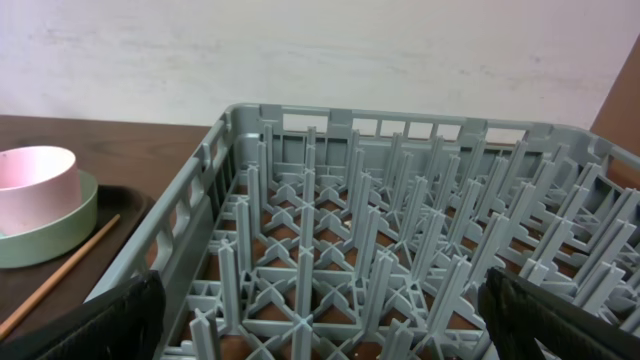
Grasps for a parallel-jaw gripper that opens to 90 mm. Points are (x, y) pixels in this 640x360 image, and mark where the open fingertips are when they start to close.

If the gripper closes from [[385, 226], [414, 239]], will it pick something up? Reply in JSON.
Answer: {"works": false, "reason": "finger_hits_object"}

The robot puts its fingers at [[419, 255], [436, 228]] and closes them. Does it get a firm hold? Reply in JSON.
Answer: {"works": true}

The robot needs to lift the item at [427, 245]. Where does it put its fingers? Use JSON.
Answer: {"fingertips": [[413, 236], [445, 246]]}

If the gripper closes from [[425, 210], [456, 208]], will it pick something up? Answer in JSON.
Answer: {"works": false, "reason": "finger_hits_object"}

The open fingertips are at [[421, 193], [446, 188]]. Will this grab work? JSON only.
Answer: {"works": false, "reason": "misses"}

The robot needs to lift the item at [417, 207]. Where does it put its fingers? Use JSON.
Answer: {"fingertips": [[387, 202], [443, 209]]}

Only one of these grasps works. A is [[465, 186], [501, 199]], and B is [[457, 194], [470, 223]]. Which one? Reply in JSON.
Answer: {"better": "B", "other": "misses"}

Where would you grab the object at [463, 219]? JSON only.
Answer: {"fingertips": [[447, 203], [480, 217]]}

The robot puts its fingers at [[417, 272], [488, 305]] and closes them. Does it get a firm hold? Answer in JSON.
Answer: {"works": true}

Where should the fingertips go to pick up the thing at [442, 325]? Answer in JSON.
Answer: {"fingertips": [[429, 273], [472, 309]]}

